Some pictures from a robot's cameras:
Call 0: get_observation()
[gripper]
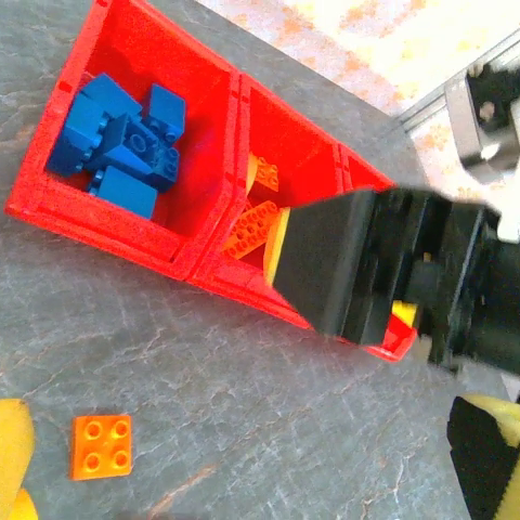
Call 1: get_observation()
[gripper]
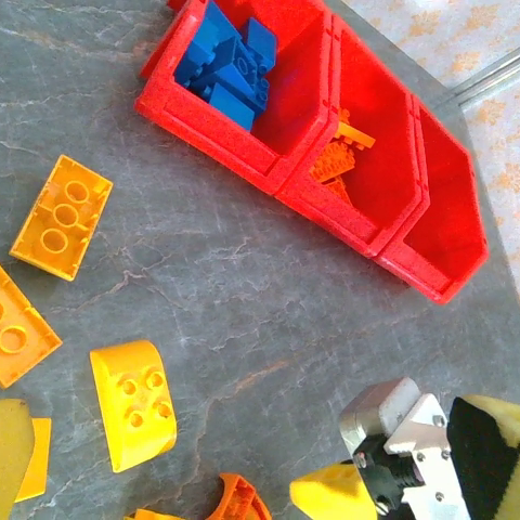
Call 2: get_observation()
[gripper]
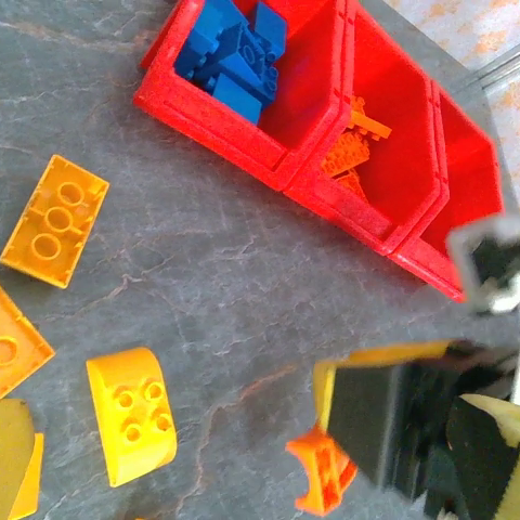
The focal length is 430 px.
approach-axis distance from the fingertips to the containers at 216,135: 0.215 m
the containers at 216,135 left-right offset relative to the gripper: Left by 0.015 m
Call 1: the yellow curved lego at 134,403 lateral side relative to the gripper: Left
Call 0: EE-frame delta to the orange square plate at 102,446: Left by 0.075 m / down by 0.123 m / forward by 0.096 m
